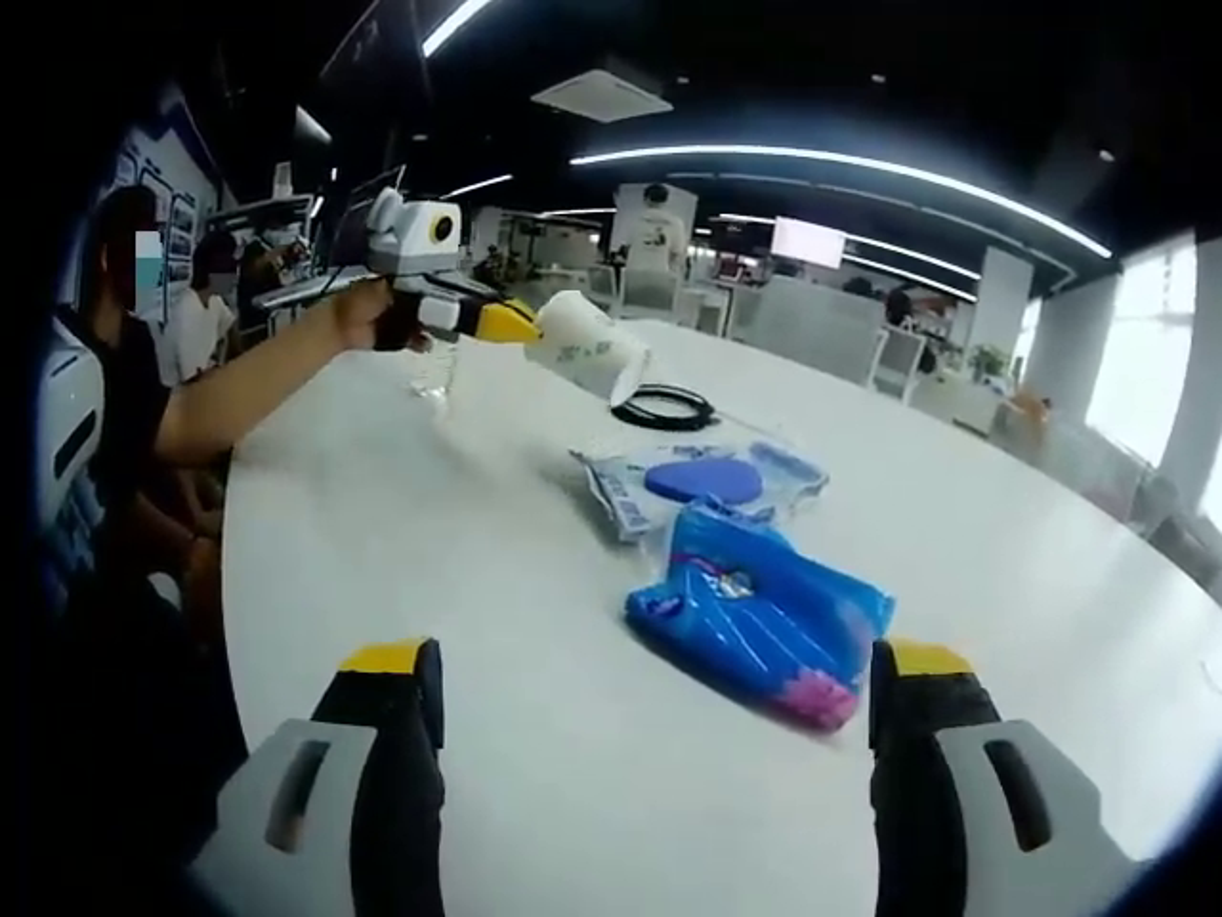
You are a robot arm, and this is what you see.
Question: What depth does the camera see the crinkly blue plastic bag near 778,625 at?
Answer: 18.6 centimeters

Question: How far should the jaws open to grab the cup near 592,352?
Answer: 5.5 centimeters

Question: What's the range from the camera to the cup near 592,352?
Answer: 28.5 centimeters

